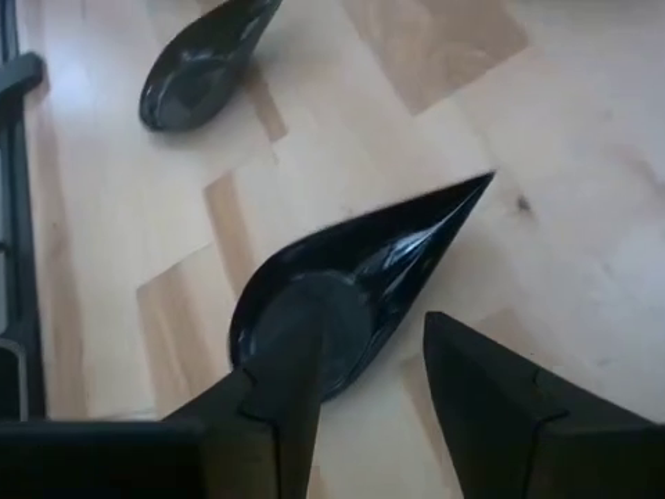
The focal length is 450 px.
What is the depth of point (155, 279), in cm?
19.1
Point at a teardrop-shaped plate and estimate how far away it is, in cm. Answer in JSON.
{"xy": [345, 277], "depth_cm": 13.4}
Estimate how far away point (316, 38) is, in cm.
19.3
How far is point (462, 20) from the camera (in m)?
0.165
